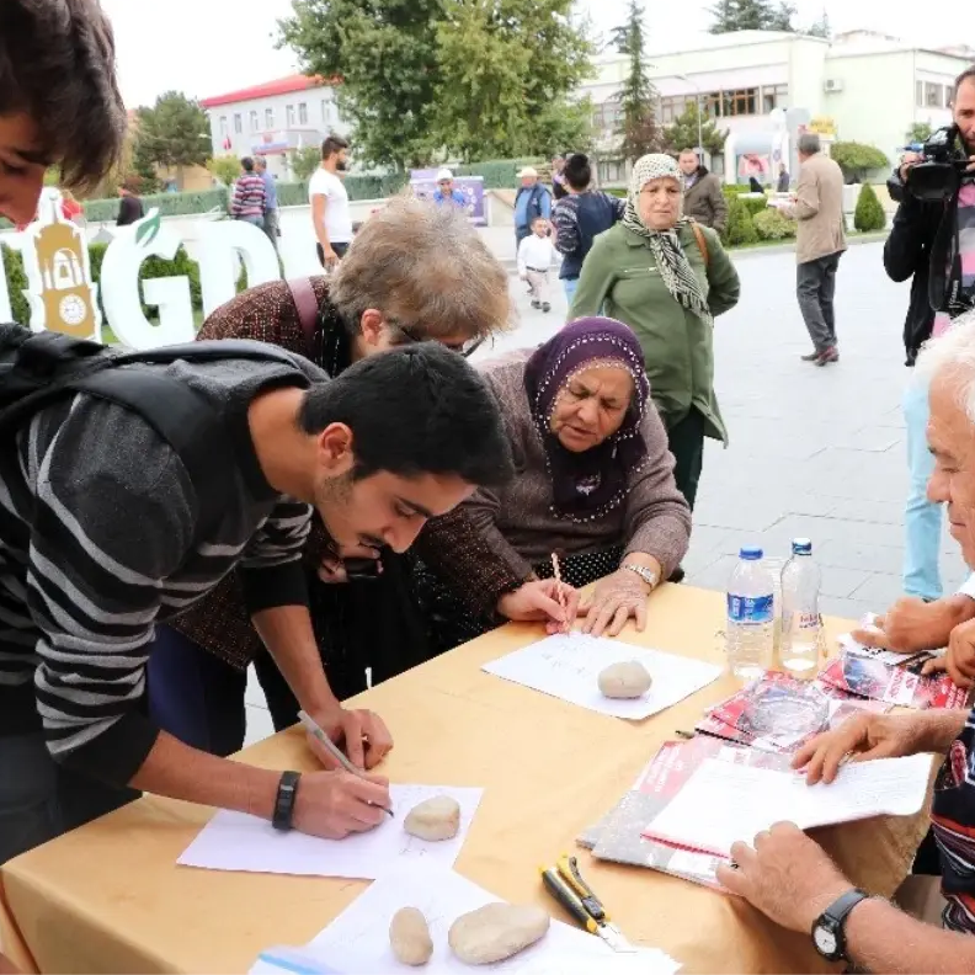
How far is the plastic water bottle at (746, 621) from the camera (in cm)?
201.6
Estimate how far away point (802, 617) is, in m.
2.074
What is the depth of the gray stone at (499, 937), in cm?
121.0
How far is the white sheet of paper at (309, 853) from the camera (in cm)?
140.8
